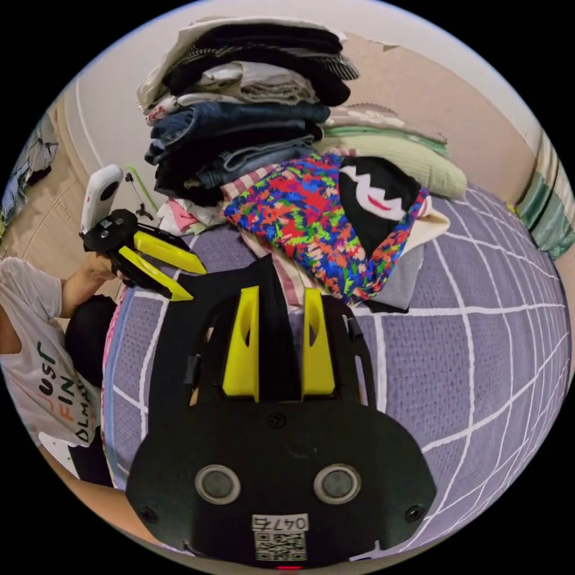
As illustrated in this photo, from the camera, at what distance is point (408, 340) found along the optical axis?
214mm

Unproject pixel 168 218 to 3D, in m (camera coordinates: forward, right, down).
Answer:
(0.369, -0.333, -0.198)

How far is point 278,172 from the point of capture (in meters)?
0.252

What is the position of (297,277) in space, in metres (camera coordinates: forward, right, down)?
(0.237, 0.012, -0.020)

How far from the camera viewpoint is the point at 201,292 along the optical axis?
11.11 inches

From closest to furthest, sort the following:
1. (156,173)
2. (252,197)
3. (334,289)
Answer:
(334,289) → (252,197) → (156,173)

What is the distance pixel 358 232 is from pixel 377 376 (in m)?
0.198

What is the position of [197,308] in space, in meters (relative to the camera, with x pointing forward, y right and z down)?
(0.267, -0.158, 0.031)

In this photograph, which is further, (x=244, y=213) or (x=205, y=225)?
(x=205, y=225)

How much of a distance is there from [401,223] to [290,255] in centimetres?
17.6

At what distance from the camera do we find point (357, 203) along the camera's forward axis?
0.696ft

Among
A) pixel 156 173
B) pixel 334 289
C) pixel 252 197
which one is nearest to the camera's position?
pixel 334 289

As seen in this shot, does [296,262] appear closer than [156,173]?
Yes

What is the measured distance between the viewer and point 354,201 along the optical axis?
8.39 inches

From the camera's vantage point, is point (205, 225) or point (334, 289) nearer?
point (334, 289)

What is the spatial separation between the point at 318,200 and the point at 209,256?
0.790 feet

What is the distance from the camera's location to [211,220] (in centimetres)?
34.2

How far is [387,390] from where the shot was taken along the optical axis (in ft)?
0.612

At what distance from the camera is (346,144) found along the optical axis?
31.7cm

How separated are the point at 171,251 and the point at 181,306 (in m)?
0.102

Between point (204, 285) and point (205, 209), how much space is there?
0.176 metres

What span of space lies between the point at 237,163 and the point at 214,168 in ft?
0.142

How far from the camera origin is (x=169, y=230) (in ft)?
1.177
